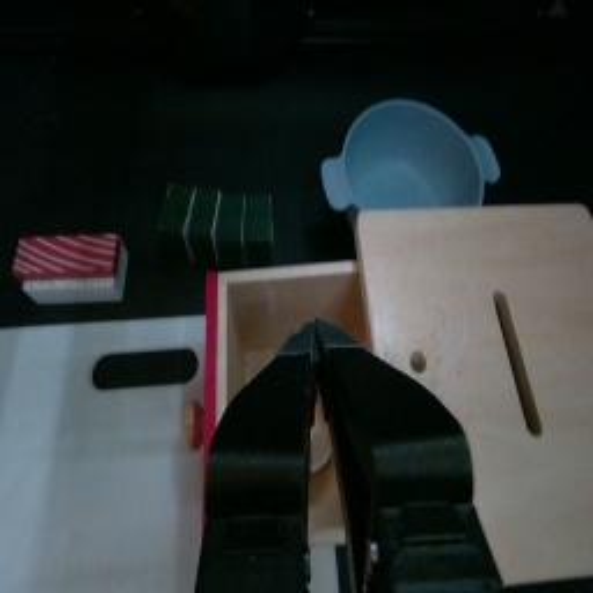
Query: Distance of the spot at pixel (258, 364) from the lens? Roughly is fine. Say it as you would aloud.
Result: two hundred ninety millimetres
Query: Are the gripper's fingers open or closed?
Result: Closed, with the tips together
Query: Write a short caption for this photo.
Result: A black gripper hovers over the open drawer of a wooden box, with a blue bowl and toy food pieces on the dark surface beyond.
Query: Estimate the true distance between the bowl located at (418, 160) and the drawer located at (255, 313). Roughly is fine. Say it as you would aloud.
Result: one hundred ninety-nine millimetres
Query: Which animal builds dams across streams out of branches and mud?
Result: Beavers build dams across streams out of branches and mud.
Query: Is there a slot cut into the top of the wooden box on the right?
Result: Yes, the top of the wooden box has a long, narrow slot in it.
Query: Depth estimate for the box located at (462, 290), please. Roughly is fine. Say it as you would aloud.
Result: one hundred ninety-seven millimetres
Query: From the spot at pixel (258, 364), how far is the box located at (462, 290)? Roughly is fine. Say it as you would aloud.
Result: one hundred fifty-eight millimetres
